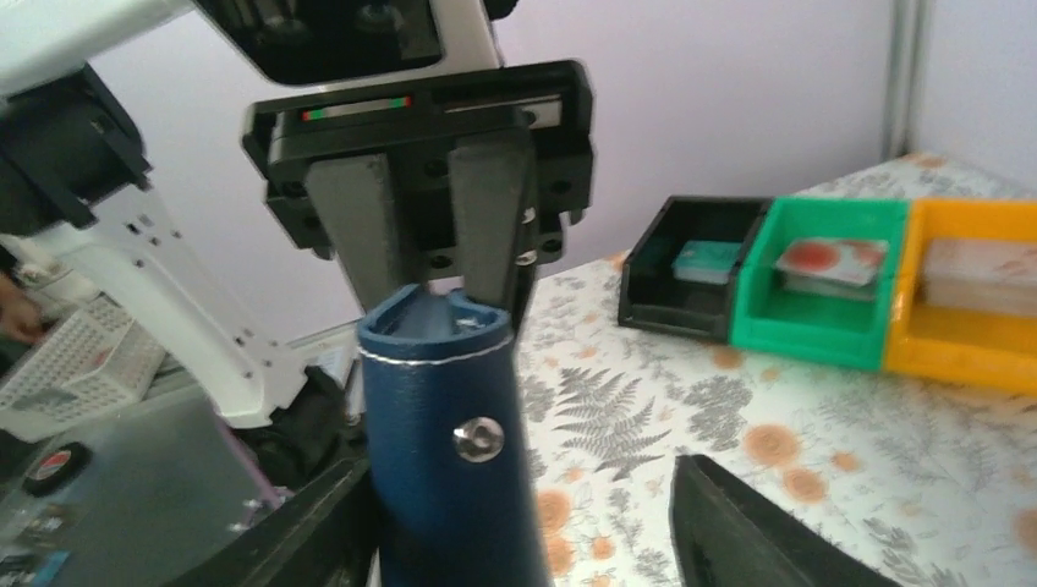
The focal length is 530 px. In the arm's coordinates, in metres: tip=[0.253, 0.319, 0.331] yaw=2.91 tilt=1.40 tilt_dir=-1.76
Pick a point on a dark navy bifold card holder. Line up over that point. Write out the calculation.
Dark navy bifold card holder: pixel (446, 453)
Spot straight below the gripper: (531, 485)
Gap right in the picture ≈ -0.006 m
Gap up in the picture ≈ -0.010 m, ignoring height (the point only appears above the landing spot because of the viewpoint)
Picture right, in the arm's axes = (cos(yaw), sin(yaw)) = (cos(2.91), sin(2.91)) = (-0.973, 0.230)
Picture up, in the arm's axes = (-sin(yaw), cos(yaw)) = (-0.230, -0.973)
Move = gap right · picture right + gap up · picture up = -0.006 · (-0.973, 0.230) + (-0.010) · (-0.230, -0.973) = (0.008, 0.008) m
New position = tip + move = (0.253, 0.319) + (0.008, 0.008) = (0.261, 0.327) m
Length of the move = √(0.008² + 0.008²) = 0.011 m
Already lined up (within 0.02 m)? 0.011 < 0.02, so yes
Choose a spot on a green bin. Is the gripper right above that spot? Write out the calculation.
Green bin: pixel (807, 330)
Spot straight below the gripper: (531, 485)
Gap right in the picture ≈ 0.174 m
Gap up in the picture ≈ 0.303 m
Picture right, in the arm's axes = (cos(yaw), sin(yaw)) = (cos(2.91), sin(2.91)) = (-0.973, 0.230)
Picture up, in the arm's axes = (-sin(yaw), cos(yaw)) = (-0.230, -0.973)
Move = gap right · picture right + gap up · picture up = 0.174 · (-0.973, 0.230) + 0.303 · (-0.230, -0.973) = (-0.239, -0.255) m
New position = tip + move = (0.253, 0.319) + (-0.239, -0.255) = (0.014, 0.064) m
Length of the move = √((-0.239)² + (-0.255)²) = 0.349 m
Lined up (within 0.02 m)? 0.349 ≥ 0.02, so no
